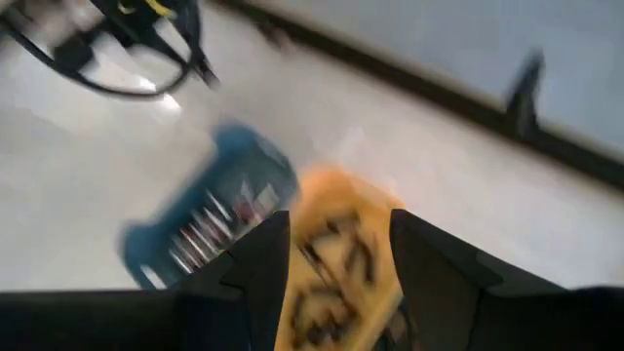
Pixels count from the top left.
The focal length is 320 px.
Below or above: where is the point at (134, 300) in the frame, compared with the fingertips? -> The point at (134, 300) appears below the fingertips in the frame.
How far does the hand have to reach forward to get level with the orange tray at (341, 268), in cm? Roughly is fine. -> Estimated 13 cm.
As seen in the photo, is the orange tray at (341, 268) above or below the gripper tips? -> In the photo, the orange tray at (341, 268) is below the gripper tips.
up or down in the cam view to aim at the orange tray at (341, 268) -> Down, in its own frame.
